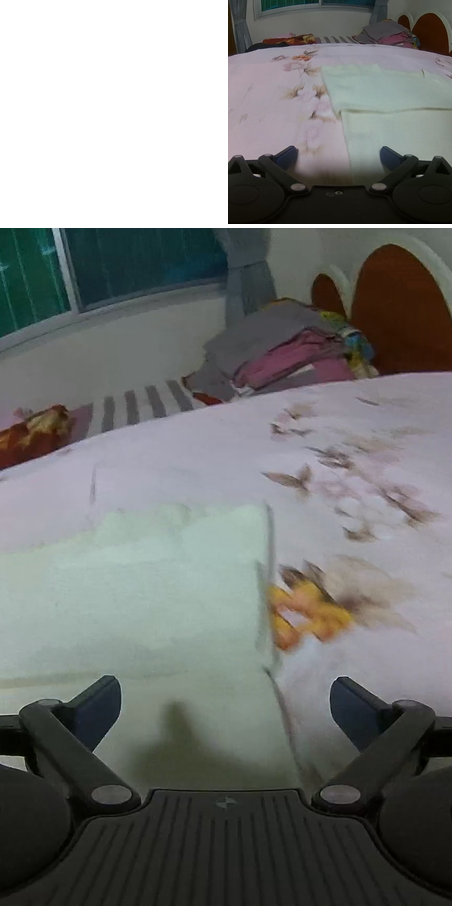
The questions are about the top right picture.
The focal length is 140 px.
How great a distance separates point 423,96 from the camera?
0.242 m

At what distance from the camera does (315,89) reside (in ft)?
0.788

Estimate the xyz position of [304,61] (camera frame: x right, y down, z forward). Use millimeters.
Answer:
(-89, -128, 322)

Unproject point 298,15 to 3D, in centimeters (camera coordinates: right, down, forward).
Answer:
(-52.4, -124.5, 138.9)

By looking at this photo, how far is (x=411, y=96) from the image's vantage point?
0.781 feet

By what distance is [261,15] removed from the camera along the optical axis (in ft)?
4.033

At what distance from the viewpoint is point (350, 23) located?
1.600 metres

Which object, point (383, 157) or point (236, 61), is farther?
point (236, 61)

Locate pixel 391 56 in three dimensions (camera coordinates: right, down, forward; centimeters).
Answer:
(16.9, -18.1, 40.2)

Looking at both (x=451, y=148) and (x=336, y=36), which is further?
(x=336, y=36)

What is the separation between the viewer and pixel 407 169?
7.5 centimetres

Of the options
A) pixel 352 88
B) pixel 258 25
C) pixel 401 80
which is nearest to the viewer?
pixel 352 88

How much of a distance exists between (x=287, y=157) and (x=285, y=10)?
190.5cm

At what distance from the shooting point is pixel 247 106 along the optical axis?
0.641ft

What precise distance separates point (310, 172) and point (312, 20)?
1.872m

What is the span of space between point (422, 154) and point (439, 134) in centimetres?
5.9

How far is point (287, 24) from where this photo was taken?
1.424 m

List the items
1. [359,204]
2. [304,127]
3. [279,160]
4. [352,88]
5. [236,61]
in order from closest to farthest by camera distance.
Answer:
[359,204], [279,160], [304,127], [352,88], [236,61]

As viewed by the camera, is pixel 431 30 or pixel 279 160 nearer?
pixel 279 160

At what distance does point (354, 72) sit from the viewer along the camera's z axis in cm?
29.2

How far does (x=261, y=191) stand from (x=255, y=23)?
78.39 inches

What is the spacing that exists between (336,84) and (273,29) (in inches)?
69.47

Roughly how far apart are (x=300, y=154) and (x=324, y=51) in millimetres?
323
